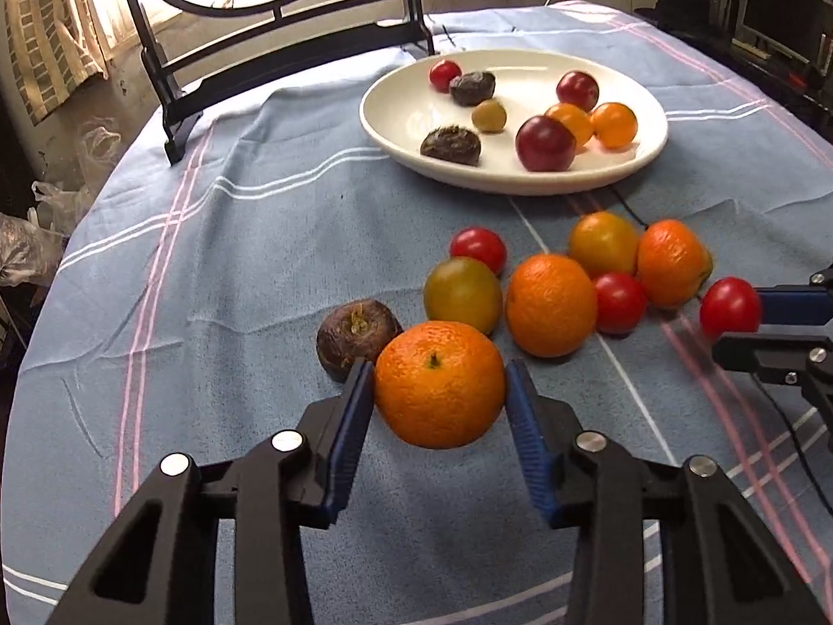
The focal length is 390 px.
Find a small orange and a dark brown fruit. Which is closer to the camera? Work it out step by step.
Small orange: pixel (440, 381), depth ≈ 10.8 cm
Dark brown fruit: pixel (359, 328), depth ≈ 17.1 cm
Compare the depths: 10.8 < 17.1
Answer: small orange
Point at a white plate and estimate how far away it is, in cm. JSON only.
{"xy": [525, 69], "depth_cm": 36.2}
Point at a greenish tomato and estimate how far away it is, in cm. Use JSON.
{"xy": [462, 294], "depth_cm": 16.7}
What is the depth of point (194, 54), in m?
0.35
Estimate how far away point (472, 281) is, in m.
0.17
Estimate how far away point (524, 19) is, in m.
0.57
